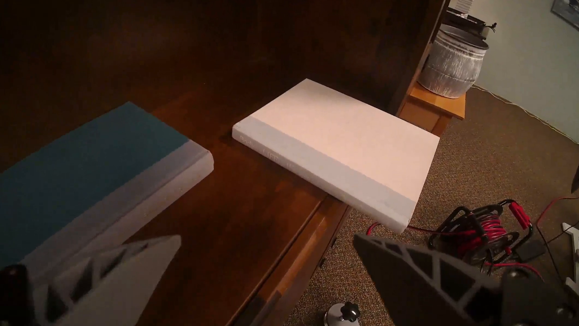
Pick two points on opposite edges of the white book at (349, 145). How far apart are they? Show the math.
Actual size ≈ 23.5 cm
Edge pixels: (272, 101), (422, 187)
Size in pixels = √((422 - 272)² + (187 - 101)²) = 173 px
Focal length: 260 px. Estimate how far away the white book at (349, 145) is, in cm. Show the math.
Depth = focal length · actual size / size in pixels = 260 · 23.5 / 173 = 35.3 cm
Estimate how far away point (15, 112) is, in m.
0.232
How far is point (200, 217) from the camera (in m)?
0.272
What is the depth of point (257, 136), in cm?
34.1
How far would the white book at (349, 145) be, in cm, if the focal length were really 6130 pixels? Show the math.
Depth = focal length · actual size / size in pixels = 6130 · 23.5 / 173 = 832.7 cm
